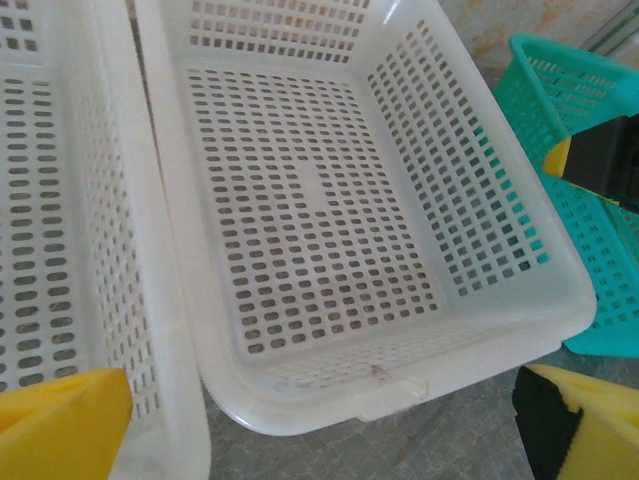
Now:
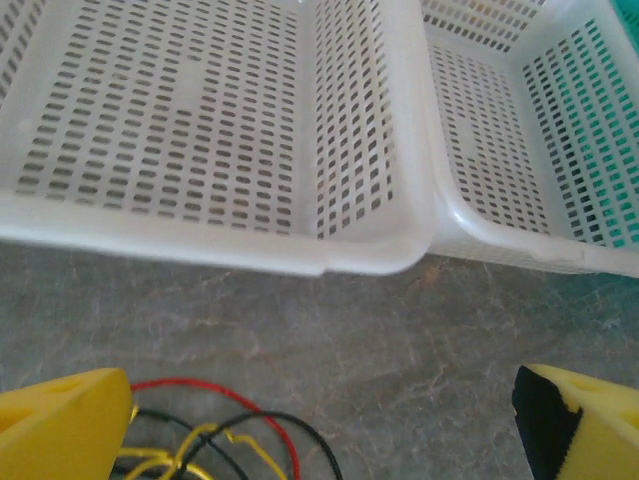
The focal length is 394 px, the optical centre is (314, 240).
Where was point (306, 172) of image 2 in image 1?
[92, 321]
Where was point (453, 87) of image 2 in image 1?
[288, 123]
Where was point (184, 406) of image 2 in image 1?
out of view
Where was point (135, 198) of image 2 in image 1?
out of view
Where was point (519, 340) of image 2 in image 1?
[408, 425]
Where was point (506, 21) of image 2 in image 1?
[334, 31]
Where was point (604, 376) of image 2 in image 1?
[506, 423]
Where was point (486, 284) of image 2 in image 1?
hidden
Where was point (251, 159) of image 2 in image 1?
[3, 332]
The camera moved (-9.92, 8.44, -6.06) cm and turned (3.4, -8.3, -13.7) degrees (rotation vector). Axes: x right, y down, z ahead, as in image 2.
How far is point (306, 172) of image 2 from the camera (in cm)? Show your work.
In image 1: (92, 321)
Lens distortion: small
Corrected for the turn = (92, 321) rotated by (-3.4, 8.3, 13.7) degrees = (145, 294)
Shift in x = 145 - 306 = -161 px
Pixels from centre = 145 - 314 = -169 px
Depth = (focal length * move right - pixels from centre * move ahead) / shift = (394 * (-9.92) - (-169) * (-6.06)) / (-161) = (-3908.48 - 1024.14) / (-161) = -4932.62 / (-161) = 30.6 cm
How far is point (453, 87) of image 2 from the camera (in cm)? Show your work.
In image 1: (288, 123)
Lens distortion: small
Corrected for the turn = (288, 123) rotated by (-3.4, 8.3, 13.7) degrees = (370, 151)
Shift in x = 370 - 453 = -83 px
Pixels from centre = 370 - 314 = 56 px
Depth = (focal length * move right - pixels from centre * move ahead) / shift = (394 * (-9.92) - 56 * (-6.06)) / (-83) = (-3908.48 - (-339.36)) / (-83) = -3569.12 / (-83) = 43.0 cm
